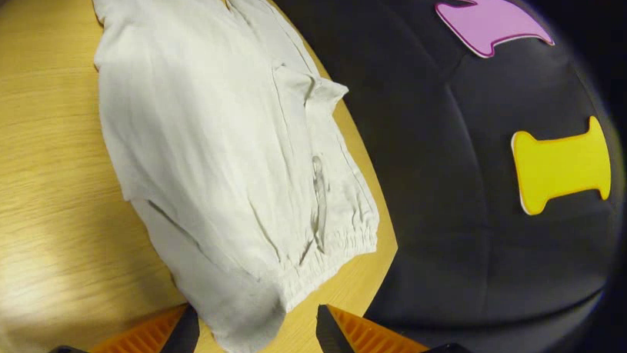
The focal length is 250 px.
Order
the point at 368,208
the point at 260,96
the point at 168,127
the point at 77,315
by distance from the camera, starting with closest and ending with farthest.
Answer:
the point at 77,315 < the point at 168,127 < the point at 260,96 < the point at 368,208

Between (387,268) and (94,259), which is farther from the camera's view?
(387,268)

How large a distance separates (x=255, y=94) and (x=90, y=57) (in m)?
0.155

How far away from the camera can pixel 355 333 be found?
99mm

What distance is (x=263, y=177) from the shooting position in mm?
194

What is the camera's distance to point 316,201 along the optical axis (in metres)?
0.248

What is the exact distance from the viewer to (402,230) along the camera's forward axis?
1.826ft

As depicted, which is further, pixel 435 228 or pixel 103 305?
pixel 435 228

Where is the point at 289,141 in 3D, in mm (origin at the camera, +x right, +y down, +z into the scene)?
(-23, -39, 243)

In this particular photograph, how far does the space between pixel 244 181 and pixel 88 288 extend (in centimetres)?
13.1

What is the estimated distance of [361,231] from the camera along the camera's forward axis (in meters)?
0.311

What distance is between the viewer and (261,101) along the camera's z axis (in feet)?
0.739

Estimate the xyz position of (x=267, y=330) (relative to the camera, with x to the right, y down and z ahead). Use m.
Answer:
(-0.026, 0.123, 0.140)

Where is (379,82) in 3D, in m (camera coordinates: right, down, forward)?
(0.153, -0.229, 0.487)

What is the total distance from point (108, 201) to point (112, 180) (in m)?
0.014

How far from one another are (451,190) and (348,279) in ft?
1.019

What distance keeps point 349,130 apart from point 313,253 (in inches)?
14.20

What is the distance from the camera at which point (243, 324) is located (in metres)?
0.129

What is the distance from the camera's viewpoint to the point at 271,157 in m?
0.211

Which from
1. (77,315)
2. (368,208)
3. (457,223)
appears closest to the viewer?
(77,315)

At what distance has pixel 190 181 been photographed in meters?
0.136

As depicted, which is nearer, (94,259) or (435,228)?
(94,259)

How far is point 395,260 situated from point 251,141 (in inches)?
21.11
